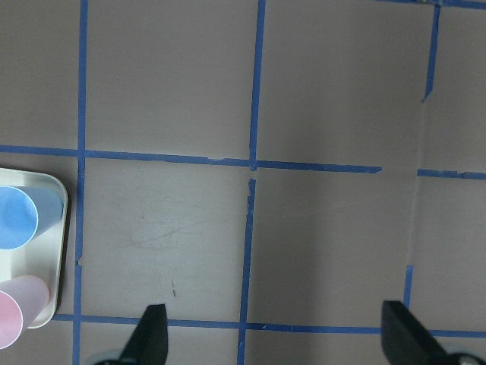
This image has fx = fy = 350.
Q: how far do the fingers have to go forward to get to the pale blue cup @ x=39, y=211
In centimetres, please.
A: 25.8 cm
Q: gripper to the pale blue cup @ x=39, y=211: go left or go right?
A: left
